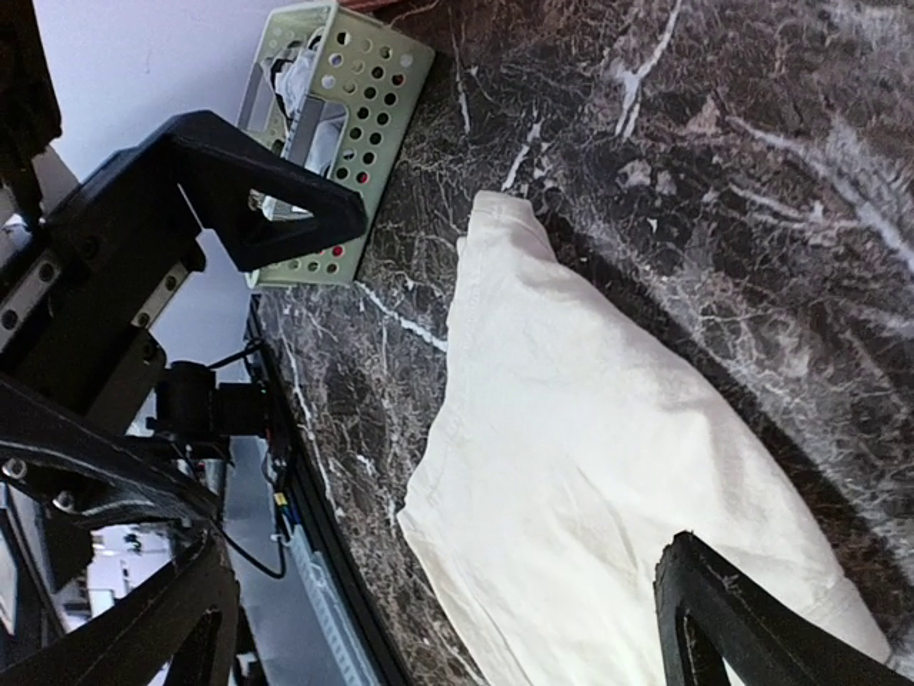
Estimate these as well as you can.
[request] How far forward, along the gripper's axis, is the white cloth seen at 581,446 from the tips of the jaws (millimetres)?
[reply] 82
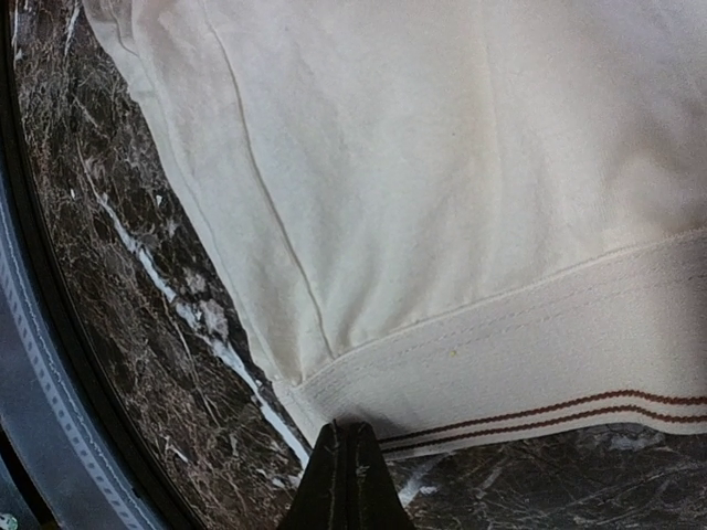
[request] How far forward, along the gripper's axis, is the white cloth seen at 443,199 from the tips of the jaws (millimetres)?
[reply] 13
